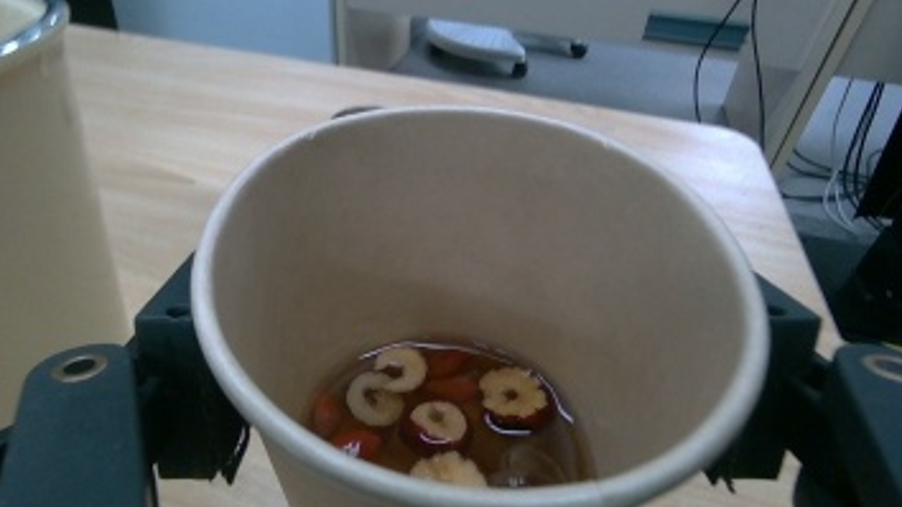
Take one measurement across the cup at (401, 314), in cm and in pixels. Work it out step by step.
True size ≈ 6.8 cm
Edge pixels: (194, 314), (763, 314)
Apparent size = 763 − 194 = 569 px
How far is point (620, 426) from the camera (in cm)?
9.2
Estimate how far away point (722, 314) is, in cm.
7.2
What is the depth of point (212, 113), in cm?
37.4
